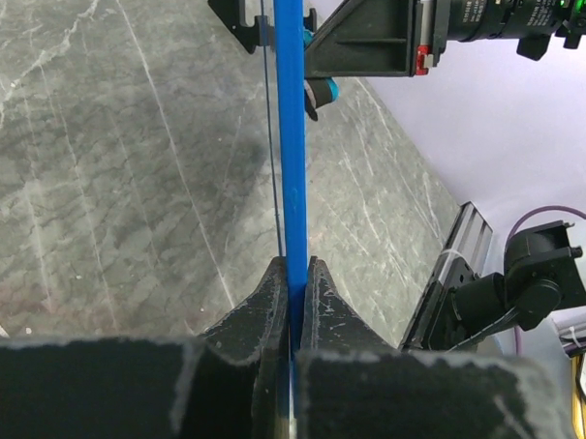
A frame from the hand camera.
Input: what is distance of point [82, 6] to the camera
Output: 33.7 centimetres.
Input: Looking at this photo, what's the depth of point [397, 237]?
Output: 49.1 centimetres.
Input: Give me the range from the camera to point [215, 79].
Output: 40.4 centimetres.
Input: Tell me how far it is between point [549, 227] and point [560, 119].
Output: 27.9 centimetres.
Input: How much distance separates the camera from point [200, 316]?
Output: 27.4 centimetres.
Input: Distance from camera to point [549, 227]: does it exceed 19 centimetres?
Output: Yes.
